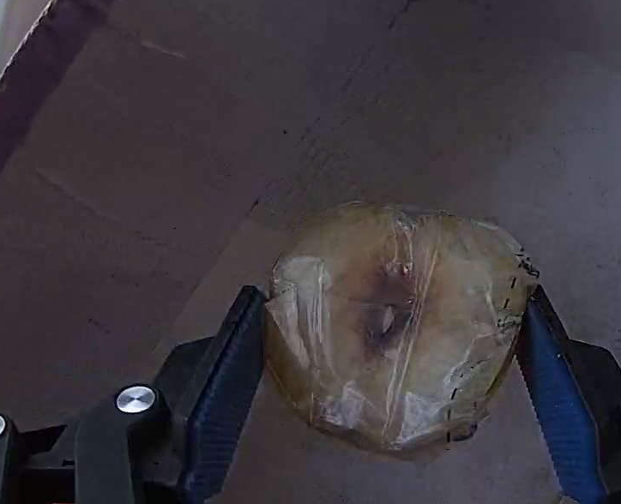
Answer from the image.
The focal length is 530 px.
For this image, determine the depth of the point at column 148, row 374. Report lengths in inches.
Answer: ~8.6 in
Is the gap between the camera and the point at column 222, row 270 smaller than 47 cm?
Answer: yes
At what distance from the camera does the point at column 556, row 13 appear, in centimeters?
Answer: ~15.9 cm
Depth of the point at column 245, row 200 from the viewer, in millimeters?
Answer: ~204 mm
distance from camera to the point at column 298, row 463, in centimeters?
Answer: ~18.0 cm
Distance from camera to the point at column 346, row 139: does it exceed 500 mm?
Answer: no
